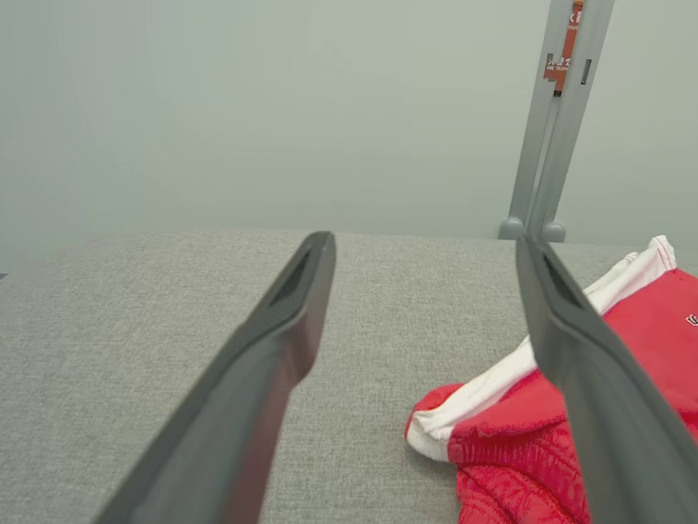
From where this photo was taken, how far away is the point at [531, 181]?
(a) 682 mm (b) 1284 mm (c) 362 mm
a
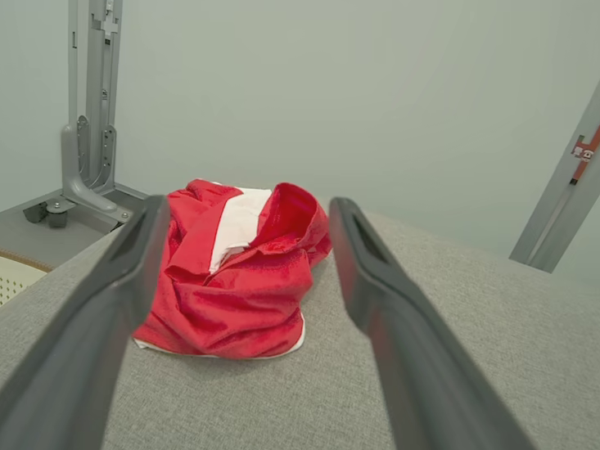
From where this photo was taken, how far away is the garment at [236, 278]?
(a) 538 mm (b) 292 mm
b
